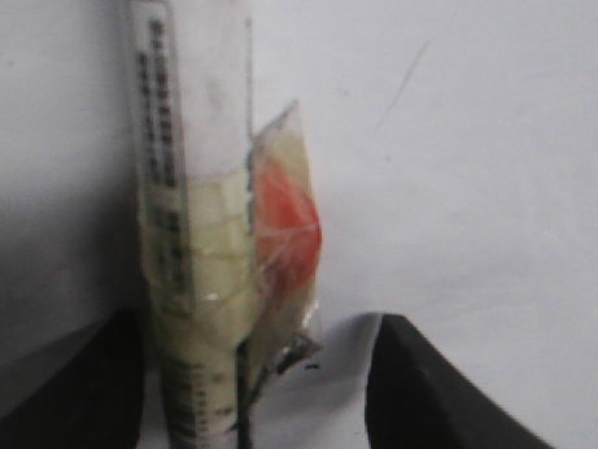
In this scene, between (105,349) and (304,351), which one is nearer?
(105,349)

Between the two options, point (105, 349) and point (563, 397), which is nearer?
point (105, 349)

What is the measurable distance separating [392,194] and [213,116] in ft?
0.15

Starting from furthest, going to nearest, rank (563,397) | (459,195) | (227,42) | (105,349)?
(563,397), (459,195), (105,349), (227,42)

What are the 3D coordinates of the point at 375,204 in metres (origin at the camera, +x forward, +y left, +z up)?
(0.112, -0.013, 0.004)

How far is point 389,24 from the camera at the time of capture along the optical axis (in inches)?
3.76

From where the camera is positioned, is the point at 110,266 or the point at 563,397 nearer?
the point at 110,266

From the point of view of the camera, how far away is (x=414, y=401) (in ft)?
0.31

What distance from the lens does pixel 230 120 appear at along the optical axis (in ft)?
0.25

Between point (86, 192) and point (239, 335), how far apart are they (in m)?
0.03

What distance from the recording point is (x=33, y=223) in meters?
0.10

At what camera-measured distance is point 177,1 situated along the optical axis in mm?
68

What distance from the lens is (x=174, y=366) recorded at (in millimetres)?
94

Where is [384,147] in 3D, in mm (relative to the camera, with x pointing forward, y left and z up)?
(107, -14, 13)

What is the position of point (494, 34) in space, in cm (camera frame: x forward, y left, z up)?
(10.0, -3.0, 2.9)

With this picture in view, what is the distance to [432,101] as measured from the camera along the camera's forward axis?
10.4 centimetres

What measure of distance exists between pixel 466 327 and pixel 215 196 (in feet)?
0.24

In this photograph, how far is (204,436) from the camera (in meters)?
0.10

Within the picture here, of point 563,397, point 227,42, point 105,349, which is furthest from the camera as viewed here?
point 563,397

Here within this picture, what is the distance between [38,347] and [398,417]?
0.06 m

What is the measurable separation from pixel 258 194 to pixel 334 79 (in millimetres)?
22

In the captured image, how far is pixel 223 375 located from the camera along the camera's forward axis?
9.6 cm

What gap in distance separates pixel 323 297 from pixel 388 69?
45 millimetres
